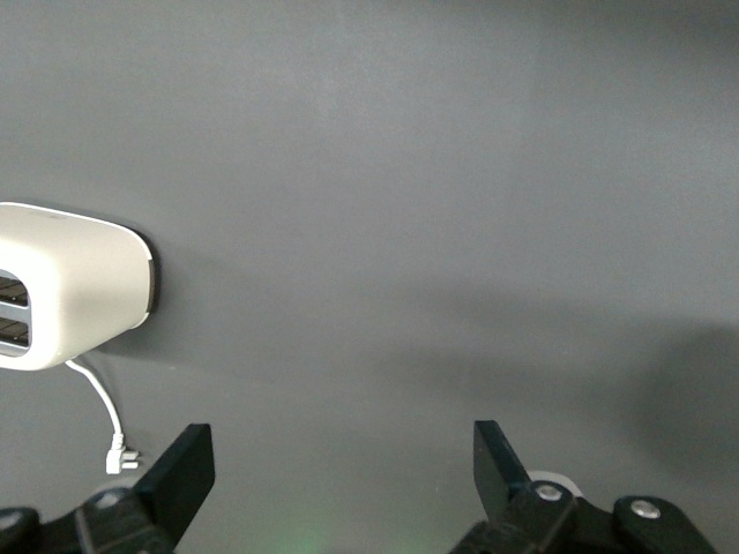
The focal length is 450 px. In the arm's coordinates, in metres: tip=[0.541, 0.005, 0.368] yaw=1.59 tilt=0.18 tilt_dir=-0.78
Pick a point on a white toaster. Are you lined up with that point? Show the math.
White toaster: at (68, 289)
Going straight down, the gripper lands at: (405, 267)
Offset right in the image ≈ -0.315 m
Offset up in the image ≈ 0.005 m (as if seen from straight overhead; perspective puts the point's pixel below the landing spot)
Image right, in the arm's axes = (cos(yaw), sin(yaw)) = (cos(1.59), sin(1.59)) = (-0.019, 1.000)
Image up, in the arm's axes = (-sin(yaw), cos(yaw)) = (-1.000, -0.019)
Move = offset right × image right + offset up × image up = -0.315 × (-0.019, 1.000) + 0.005 × (-1.000, -0.019) = (0.001, -0.315) m
Target = tip + move = (0.541, 0.005) + (0.001, -0.315) = (0.542, -0.310) m
Distance to move = √(0.001² + (-0.315)²) = 0.315 m
Lined up (within 0.02 m)? 0.315 ≥ 0.02, so no
